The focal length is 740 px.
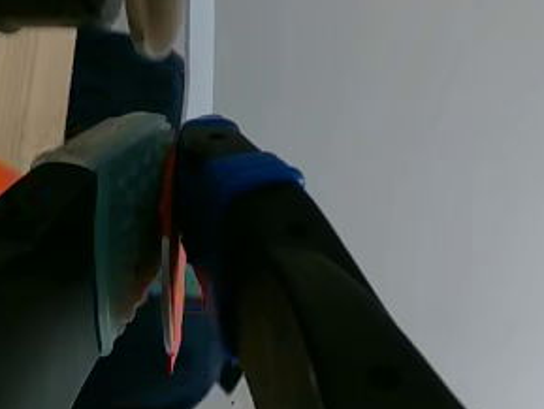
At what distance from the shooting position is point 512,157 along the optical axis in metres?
0.981

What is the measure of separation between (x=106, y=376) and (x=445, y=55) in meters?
0.568

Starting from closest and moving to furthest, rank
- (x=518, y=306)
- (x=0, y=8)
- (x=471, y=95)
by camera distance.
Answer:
(x=0, y=8), (x=471, y=95), (x=518, y=306)

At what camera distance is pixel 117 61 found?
2.109 feet

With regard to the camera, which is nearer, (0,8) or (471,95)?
(0,8)

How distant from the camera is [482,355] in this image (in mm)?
1192

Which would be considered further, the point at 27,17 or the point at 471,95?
the point at 471,95

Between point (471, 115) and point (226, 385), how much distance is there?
0.469 meters

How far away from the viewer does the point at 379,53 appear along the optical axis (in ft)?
2.951

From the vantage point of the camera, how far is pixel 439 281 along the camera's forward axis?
1.108 meters

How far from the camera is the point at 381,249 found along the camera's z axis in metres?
1.075

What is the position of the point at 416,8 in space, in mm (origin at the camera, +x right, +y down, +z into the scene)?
(173, -233, 866)

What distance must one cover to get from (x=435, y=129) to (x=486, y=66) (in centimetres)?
10.3

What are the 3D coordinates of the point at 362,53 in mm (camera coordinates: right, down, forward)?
(111, -186, 901)

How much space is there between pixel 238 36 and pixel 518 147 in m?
0.395

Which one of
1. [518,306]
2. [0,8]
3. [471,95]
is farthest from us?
[518,306]

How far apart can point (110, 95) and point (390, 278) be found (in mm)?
620

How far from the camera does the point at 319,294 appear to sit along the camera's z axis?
0.257ft

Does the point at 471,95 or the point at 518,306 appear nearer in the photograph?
the point at 471,95

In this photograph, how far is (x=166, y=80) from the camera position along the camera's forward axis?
0.659 m

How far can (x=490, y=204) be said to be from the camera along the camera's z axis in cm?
102.5

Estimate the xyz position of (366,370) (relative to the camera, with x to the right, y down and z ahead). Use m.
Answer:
(0.008, 0.015, 0.069)

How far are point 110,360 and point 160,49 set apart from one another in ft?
1.465
